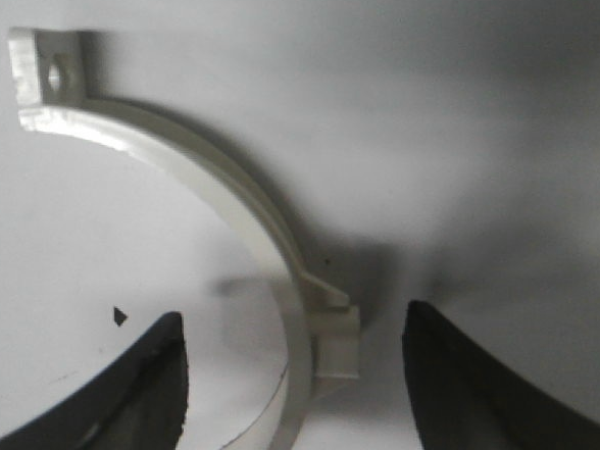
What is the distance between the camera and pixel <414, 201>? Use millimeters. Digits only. 129
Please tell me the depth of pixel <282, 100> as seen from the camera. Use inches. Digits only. 4.8
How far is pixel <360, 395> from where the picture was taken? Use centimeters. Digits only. 14.7
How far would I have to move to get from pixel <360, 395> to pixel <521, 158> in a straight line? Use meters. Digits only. 0.078
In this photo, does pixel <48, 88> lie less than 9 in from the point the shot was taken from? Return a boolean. True
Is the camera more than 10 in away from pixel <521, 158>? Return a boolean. False
